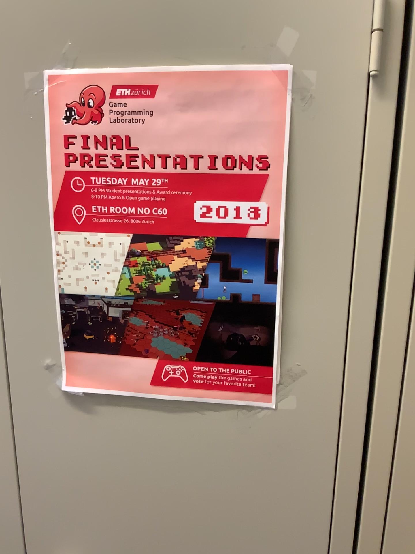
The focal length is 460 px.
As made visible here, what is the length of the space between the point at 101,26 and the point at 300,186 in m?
0.30

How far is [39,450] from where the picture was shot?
2.29 feet

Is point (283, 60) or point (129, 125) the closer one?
point (283, 60)

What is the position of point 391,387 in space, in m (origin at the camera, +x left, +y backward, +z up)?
(-0.23, -0.58, -0.15)

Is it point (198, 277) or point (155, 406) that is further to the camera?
point (155, 406)

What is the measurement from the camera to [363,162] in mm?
531

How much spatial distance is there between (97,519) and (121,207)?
0.48m

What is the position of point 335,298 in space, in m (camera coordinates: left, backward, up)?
(-0.16, -0.57, -0.03)

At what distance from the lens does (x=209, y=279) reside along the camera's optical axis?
0.58m

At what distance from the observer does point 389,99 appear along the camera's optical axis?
0.51 metres

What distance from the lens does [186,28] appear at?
530 millimetres

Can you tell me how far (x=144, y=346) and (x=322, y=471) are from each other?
0.29m

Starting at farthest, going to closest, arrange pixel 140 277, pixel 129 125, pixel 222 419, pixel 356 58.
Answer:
1. pixel 222 419
2. pixel 140 277
3. pixel 129 125
4. pixel 356 58

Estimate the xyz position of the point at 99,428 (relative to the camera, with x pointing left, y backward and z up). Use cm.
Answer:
(15, -67, -23)

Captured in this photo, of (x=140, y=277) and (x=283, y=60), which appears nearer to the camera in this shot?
(x=283, y=60)

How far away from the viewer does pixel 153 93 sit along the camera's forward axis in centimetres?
55

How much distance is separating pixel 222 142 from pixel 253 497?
19.1 inches

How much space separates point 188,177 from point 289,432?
0.36 meters

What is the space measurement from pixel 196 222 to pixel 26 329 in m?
0.29

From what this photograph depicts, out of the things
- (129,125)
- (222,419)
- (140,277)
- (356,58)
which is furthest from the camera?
(222,419)

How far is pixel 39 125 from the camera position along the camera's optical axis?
58 centimetres

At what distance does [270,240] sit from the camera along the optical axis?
56 centimetres

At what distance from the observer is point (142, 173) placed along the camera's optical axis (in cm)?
57
